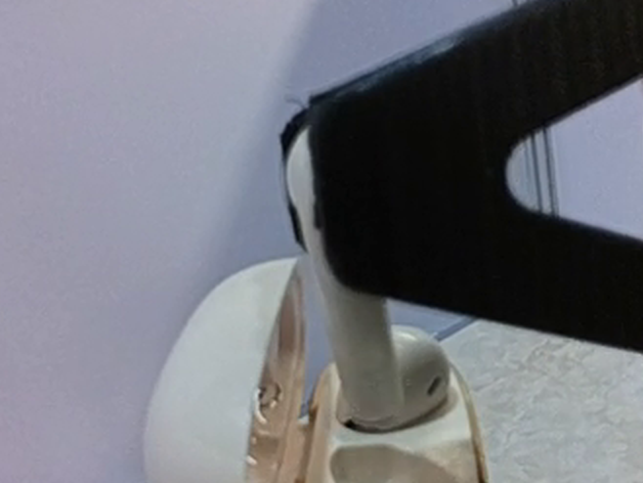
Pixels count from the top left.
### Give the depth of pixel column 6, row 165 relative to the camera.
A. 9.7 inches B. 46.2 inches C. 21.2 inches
C

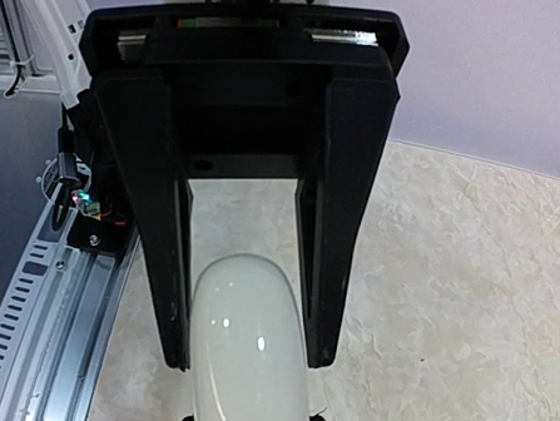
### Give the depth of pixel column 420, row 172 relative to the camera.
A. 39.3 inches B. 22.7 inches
B

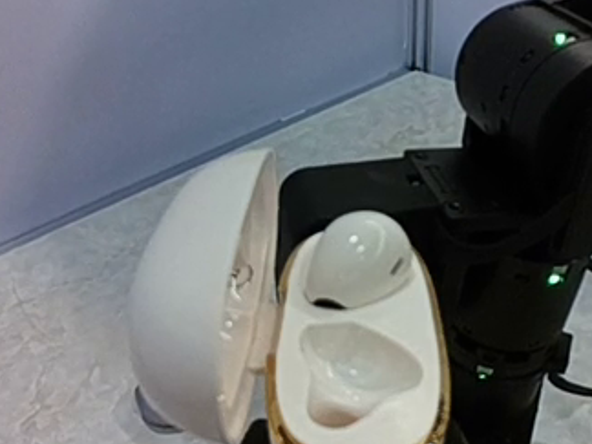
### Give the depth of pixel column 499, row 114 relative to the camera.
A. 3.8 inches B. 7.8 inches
B

